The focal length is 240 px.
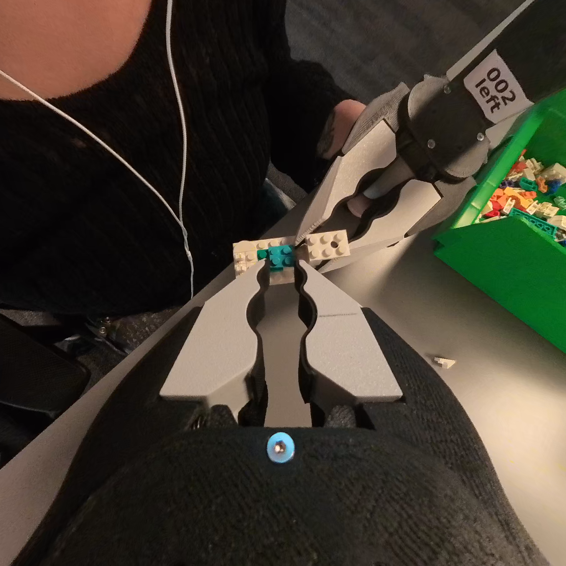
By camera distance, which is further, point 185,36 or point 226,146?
point 226,146

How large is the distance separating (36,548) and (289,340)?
0.206 meters

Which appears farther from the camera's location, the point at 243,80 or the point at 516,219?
the point at 243,80

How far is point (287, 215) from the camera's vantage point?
0.874 feet

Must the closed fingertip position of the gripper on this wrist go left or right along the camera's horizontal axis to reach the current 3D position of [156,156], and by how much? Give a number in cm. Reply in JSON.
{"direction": "left", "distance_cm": 9.2}

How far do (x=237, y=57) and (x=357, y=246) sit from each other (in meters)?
0.181

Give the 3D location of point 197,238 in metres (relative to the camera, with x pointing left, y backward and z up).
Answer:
(0.087, -0.242, 0.046)

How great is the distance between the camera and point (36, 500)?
200 millimetres

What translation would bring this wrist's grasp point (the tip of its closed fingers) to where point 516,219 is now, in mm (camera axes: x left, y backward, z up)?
(-164, -13, 31)

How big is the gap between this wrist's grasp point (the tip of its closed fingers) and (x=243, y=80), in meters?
0.167

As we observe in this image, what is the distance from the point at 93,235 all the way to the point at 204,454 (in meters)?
0.191

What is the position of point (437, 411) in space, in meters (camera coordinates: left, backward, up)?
(-0.039, -0.060, -0.033)

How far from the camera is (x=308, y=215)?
155mm

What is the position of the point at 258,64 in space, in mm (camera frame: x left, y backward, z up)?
(21, -209, 192)

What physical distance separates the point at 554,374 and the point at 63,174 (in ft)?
1.514

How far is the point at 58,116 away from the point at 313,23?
1.759 metres

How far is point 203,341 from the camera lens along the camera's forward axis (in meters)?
0.081

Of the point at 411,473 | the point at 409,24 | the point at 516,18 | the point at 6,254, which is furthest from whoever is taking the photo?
the point at 409,24

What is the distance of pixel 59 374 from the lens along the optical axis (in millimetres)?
334

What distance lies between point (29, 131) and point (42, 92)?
0.022 metres

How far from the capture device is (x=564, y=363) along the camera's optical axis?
0.829 ft

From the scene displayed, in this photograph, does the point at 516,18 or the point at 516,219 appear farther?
the point at 516,219

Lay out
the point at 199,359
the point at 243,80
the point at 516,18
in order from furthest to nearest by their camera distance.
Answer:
the point at 243,80 > the point at 516,18 > the point at 199,359

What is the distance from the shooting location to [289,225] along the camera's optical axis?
0.867 feet

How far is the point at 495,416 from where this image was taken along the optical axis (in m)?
0.238

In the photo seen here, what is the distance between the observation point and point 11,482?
20.2 centimetres

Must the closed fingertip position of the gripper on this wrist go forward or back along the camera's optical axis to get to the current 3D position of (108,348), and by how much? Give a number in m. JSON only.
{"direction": "forward", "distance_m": 0.241}
